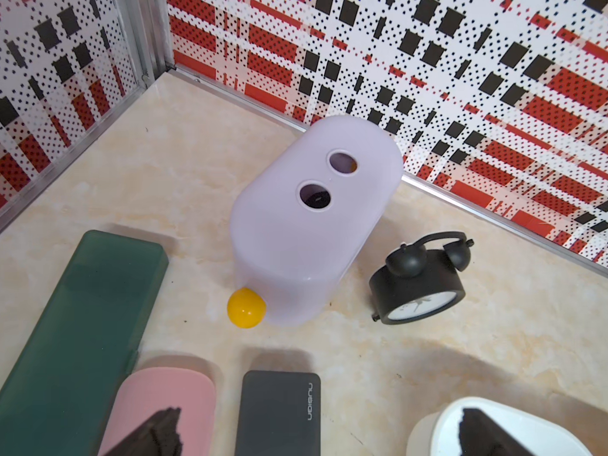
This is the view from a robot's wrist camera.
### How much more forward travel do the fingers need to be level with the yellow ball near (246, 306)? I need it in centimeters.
12.8 cm forward.

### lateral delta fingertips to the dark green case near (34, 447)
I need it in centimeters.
It comes to 19.2 cm left.

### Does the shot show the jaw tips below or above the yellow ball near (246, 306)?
In the shot, the jaw tips are below the yellow ball near (246, 306).

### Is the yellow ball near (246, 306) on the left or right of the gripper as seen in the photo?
Left, judging by the image.

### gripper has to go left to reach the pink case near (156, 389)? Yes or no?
Yes

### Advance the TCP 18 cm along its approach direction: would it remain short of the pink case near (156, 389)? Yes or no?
No

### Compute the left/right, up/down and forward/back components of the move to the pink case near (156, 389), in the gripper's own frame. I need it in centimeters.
In the end effector's own frame, reaching the pink case near (156, 389) takes a move of 13.1 cm left, 11.0 cm down and 10.7 cm forward.

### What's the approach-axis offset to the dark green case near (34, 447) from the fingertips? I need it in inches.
2.4 in more.

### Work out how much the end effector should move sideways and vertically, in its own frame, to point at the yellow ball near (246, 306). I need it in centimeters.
The gripper should go 5.5 cm left and 4.8 cm down.

